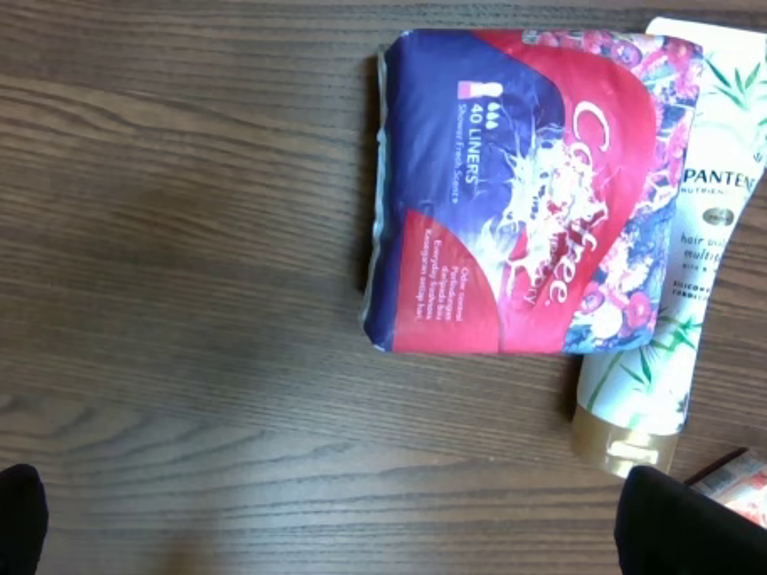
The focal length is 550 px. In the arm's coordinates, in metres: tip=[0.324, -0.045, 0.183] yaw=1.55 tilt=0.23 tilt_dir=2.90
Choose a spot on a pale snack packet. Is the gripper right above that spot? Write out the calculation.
Pale snack packet: at (747, 485)
Where the gripper would land: (300, 282)
Offset right in the image ≈ 0.248 m
Offset up in the image ≈ -0.111 m
Image right, in the arm's axes = (cos(yaw), sin(yaw)) = (cos(1.55), sin(1.55)) = (0.021, 1.000)
Image up, in the arm's axes = (-sin(yaw), cos(yaw)) = (-1.000, 0.021)
Move = offset right · image right + offset up · image up = 0.248 · (0.021, 1.000) + (-0.111) · (-1.000, 0.021) = (0.116, 0.246) m
Target = tip + move = (0.324, -0.045) + (0.116, 0.246) = (0.440, 0.201) m
Length of the move = √(0.116² + 0.246²) = 0.272 m
Lined up (within 0.02 m)? 0.272 ≥ 0.02, so no
